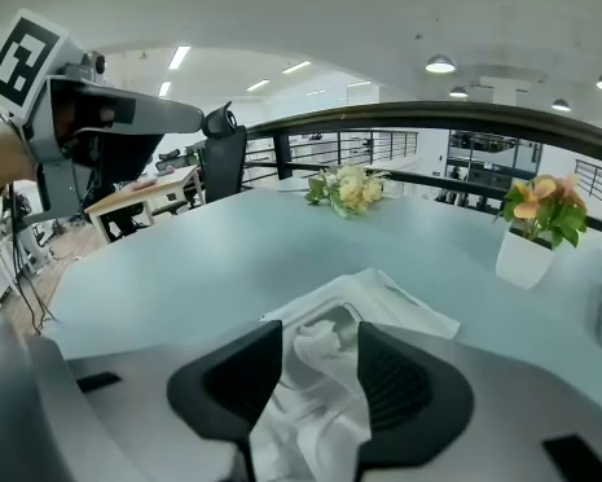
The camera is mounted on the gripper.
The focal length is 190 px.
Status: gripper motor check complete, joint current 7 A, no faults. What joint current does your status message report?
7 A
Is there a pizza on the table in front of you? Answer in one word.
No
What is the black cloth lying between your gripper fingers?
The cloth is white, not black.
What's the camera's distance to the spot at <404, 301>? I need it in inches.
It's roughly 5.5 inches from the lens.
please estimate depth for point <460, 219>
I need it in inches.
Close to 12.6 inches.
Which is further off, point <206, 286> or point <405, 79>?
Point <405, 79>.
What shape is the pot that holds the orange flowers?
The pot is a tapered shape, wider at the top than at the base.
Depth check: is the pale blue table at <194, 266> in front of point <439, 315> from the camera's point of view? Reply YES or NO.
NO
